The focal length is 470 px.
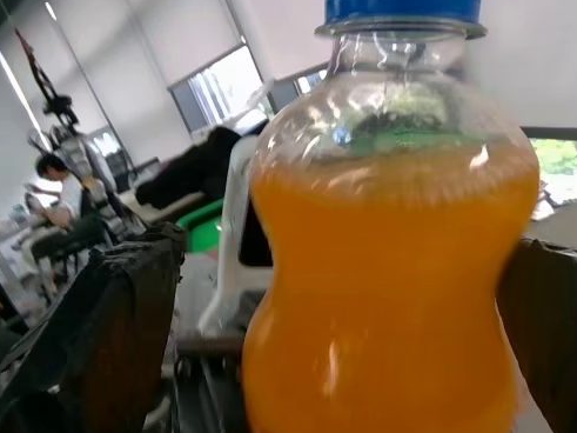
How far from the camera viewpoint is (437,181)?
8.1 cm

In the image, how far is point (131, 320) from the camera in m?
0.070

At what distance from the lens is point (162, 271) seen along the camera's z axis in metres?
0.085

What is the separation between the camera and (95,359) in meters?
0.060

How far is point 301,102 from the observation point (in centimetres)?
9.5

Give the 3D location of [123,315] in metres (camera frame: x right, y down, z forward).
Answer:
(-0.024, 0.015, 0.068)

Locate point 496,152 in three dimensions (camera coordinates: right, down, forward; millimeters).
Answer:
(39, -12, 86)

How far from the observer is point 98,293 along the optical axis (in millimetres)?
66

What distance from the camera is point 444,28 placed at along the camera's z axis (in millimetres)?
79

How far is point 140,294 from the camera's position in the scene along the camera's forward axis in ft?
0.244

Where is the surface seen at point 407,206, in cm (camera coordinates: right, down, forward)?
(2.1, -0.2, 8.0)

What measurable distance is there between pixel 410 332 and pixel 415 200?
0.082 ft

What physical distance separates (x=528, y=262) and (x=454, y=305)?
0.052 feet

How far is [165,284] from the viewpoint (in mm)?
87

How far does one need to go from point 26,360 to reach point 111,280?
0.015 meters

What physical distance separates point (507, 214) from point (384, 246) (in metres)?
0.024

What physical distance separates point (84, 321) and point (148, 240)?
31 mm
